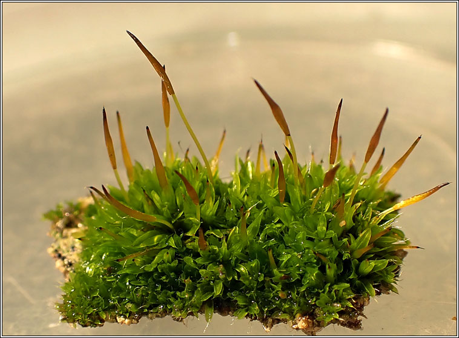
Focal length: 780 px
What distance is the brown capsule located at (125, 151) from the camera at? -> 0.044 m
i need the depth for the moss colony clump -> 0.042 m
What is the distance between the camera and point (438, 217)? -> 0.052 m
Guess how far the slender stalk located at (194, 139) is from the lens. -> 0.041 m
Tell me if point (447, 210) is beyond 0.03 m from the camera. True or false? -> True
